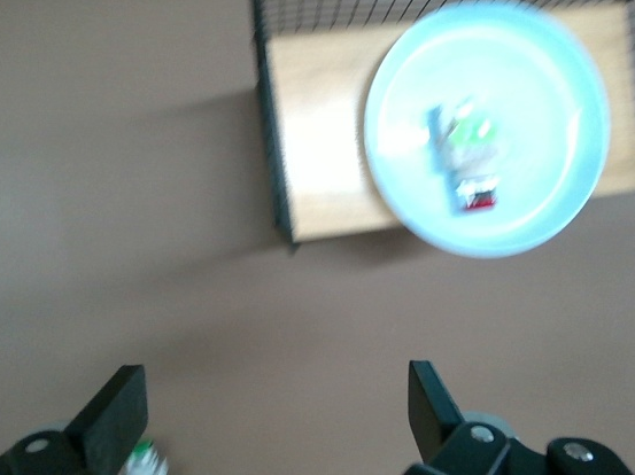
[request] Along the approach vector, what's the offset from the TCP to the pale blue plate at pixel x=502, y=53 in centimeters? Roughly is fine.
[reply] 19 cm
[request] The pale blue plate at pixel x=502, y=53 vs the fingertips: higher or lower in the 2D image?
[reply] higher
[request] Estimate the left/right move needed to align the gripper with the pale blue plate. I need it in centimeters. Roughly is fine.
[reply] right: 16 cm
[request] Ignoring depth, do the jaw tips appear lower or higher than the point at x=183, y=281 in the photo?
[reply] lower
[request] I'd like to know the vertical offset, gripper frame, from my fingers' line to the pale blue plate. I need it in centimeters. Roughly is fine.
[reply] up: 16 cm
